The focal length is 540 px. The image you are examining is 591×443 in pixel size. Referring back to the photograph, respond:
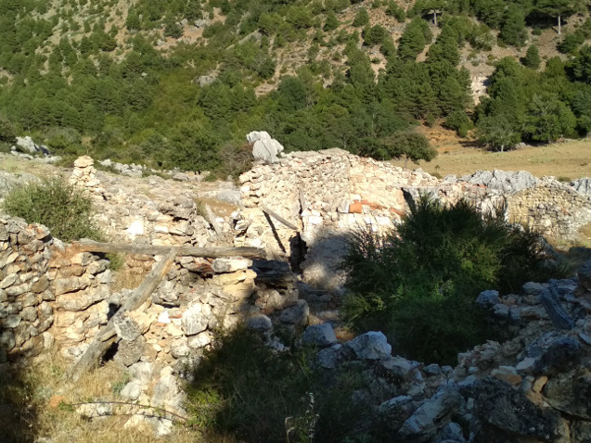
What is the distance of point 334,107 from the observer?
41.2 meters

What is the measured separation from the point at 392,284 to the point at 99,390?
4290mm

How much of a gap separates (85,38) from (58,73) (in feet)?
22.1

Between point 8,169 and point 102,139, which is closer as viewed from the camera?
point 8,169

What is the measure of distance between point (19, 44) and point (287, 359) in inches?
2542

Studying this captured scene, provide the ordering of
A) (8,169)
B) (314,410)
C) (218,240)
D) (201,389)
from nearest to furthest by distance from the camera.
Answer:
(314,410)
(201,389)
(218,240)
(8,169)

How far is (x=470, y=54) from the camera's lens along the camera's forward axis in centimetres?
4919

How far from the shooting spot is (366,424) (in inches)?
170

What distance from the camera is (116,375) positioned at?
576 centimetres

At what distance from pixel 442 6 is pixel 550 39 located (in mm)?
10857

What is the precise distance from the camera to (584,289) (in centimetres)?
593

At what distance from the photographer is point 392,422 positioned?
440 cm

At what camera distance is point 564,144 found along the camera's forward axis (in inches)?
1402

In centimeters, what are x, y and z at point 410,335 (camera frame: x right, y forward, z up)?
(137, 639, -136)

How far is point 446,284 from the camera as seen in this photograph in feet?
24.7

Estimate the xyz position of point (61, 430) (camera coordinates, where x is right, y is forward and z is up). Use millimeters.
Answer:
(-2058, 4891, -1843)

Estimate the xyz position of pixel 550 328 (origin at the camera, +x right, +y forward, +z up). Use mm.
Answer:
(2796, 5840, -1171)

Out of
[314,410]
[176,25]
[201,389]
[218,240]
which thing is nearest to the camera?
[314,410]

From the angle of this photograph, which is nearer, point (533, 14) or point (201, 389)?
point (201, 389)

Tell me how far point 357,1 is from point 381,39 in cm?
825

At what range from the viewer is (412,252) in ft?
27.3

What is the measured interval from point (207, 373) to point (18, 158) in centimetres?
1892
